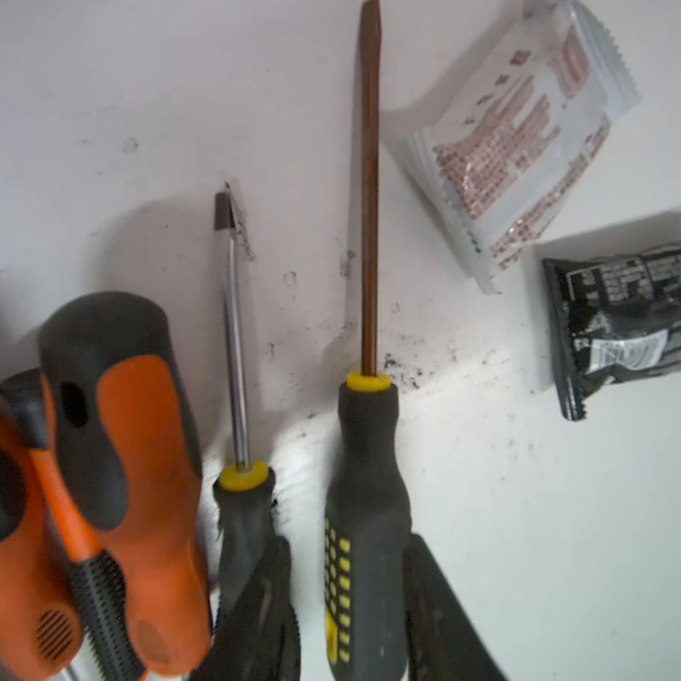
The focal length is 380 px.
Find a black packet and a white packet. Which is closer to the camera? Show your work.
Black packet: at (645, 313), depth ≈ 12.7 cm
White packet: at (497, 164), depth ≈ 10.3 cm
Compare the depths: 10.3 < 12.7
Closer: white packet
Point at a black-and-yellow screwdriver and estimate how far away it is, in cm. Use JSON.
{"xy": [369, 521], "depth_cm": 10.7}
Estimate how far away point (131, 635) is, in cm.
10.5
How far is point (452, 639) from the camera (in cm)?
6.4
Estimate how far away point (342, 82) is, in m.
0.107
